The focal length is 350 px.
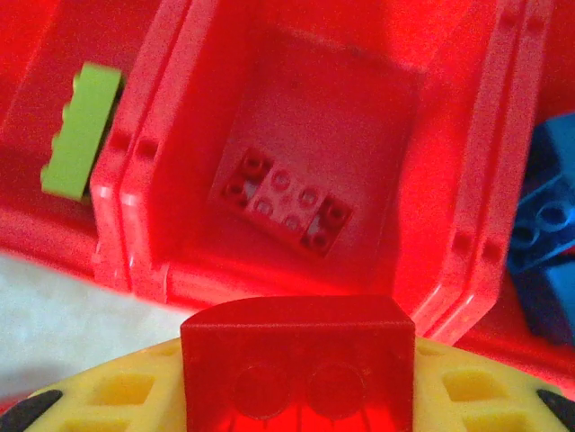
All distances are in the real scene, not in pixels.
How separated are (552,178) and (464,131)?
2.59 inches

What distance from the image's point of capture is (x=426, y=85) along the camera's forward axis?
196 millimetres

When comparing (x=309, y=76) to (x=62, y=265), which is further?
(x=309, y=76)

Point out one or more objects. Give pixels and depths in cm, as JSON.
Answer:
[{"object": "red lego", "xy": [296, 355], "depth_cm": 6.5}, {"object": "lime green lego", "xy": [83, 128], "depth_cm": 16.5}]

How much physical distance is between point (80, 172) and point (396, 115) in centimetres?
16.9

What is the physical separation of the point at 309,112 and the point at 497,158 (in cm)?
10.8

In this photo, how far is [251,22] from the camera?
7.07 inches

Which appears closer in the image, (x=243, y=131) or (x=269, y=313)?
(x=269, y=313)

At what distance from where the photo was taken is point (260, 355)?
66 millimetres

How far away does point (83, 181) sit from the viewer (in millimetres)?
161

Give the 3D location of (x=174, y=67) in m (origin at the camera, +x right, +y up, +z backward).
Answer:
(-0.040, 0.054, -0.123)

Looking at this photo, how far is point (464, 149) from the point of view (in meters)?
0.126

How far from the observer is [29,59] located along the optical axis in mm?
198

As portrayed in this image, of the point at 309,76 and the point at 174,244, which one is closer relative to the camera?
the point at 174,244

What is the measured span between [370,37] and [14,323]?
0.805 feet

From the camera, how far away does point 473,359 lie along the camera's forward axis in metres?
0.072

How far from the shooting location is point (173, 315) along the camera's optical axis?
187 mm

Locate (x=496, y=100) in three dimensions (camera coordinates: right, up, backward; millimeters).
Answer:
(77, 44, -129)
